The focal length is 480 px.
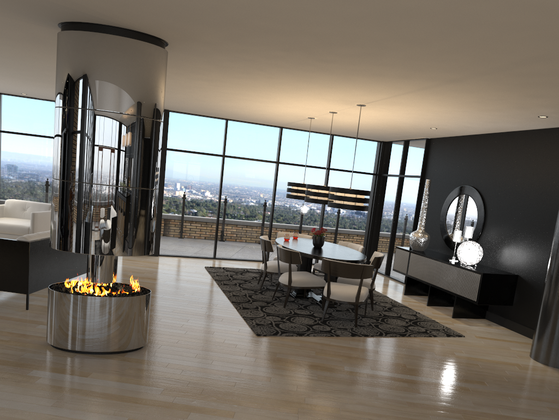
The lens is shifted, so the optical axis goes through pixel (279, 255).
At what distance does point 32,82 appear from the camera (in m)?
7.36

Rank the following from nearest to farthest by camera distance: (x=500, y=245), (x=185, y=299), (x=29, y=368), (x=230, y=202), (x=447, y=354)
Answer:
(x=29, y=368), (x=447, y=354), (x=185, y=299), (x=500, y=245), (x=230, y=202)

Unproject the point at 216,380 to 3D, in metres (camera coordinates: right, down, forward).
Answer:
(-0.52, 1.03, 3.99)

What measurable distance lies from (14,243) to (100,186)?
6.01 feet

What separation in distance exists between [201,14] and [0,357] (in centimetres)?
312

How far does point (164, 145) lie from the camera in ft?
29.3

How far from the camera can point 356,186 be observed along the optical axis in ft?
33.7

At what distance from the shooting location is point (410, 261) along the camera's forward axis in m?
8.06

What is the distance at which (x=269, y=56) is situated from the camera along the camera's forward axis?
422 centimetres

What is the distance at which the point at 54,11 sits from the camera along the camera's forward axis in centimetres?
359

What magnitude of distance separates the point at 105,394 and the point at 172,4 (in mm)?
2750

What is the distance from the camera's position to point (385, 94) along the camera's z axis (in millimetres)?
5289

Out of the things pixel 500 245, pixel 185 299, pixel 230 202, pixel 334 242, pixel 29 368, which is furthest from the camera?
pixel 334 242

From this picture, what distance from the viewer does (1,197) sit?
9.47m

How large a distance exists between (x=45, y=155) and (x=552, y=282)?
9.03 m

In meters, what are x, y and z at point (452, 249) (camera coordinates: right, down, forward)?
(2.86, -0.12, 7.94)

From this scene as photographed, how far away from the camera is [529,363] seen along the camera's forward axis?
5.33m

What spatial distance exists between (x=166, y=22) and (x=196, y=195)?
5.88m

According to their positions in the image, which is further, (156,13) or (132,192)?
(132,192)

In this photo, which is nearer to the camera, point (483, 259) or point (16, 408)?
point (16, 408)

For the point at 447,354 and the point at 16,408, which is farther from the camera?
the point at 447,354

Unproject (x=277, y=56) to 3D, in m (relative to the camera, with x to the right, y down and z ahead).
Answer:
(-0.02, -1.73, 4.17)

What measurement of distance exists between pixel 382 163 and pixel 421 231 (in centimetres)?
257
